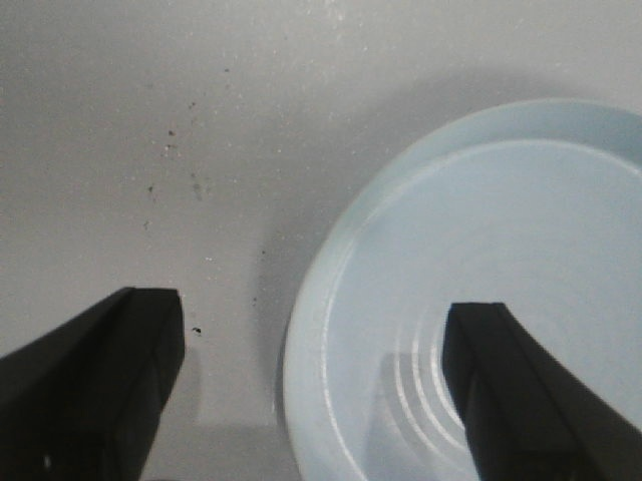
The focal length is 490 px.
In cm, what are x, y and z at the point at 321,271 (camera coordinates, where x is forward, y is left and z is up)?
(18.4, 0.0, -2.0)

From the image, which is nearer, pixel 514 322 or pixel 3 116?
pixel 514 322

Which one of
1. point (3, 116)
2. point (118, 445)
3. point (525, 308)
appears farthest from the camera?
point (525, 308)

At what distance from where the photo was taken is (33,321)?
17.6cm

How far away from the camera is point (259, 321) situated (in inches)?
7.21

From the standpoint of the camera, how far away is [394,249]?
0.609 ft

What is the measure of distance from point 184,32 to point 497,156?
0.123m

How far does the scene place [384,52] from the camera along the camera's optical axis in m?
0.181

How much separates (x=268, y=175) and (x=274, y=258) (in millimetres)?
30

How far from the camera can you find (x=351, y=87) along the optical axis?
180 mm

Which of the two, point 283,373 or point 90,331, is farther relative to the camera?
point 283,373

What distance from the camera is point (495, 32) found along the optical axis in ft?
0.602

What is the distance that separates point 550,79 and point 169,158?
14.4 cm

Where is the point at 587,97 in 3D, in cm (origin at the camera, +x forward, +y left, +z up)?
(18.8, -10.0, 4.6)

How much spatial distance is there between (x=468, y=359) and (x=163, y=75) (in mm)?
139

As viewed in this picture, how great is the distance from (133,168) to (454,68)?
12.2 centimetres

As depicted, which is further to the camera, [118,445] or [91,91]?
[91,91]

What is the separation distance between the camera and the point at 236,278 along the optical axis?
0.181 meters

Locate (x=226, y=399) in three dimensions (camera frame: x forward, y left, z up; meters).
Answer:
(0.184, 0.036, -0.067)

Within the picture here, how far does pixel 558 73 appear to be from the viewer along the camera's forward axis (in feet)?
0.611

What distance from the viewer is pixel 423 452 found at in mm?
192

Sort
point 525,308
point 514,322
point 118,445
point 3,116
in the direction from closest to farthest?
point 118,445 < point 514,322 < point 3,116 < point 525,308

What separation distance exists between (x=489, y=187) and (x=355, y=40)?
0.074m
